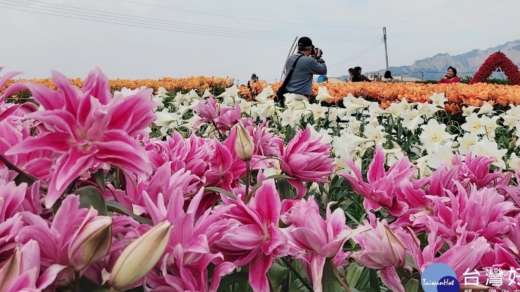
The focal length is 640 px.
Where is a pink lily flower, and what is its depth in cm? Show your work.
Position in the image: (88, 130)
Edge pixels: (7, 151), (154, 116)
Apparent size = √((154 − 7)² + (151 − 116)²) = 151 px
True size ≈ 20.7 cm
Distance = focal length × true size / apparent size = 640 × 20.7 / 151 = 87.7 cm
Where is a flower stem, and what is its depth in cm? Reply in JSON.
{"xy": [9, 163], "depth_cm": 89.2}
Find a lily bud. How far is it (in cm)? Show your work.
Position in the image: (140, 257)
Edge pixels: (111, 287), (169, 223)
Apparent size = √((169 − 111)² + (287 − 223)²) = 86 px
True size ≈ 10.7 cm
Distance = focal length × true size / apparent size = 640 × 10.7 / 86 = 79.6 cm
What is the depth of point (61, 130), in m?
0.871
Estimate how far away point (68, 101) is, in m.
0.890
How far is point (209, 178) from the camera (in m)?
1.195
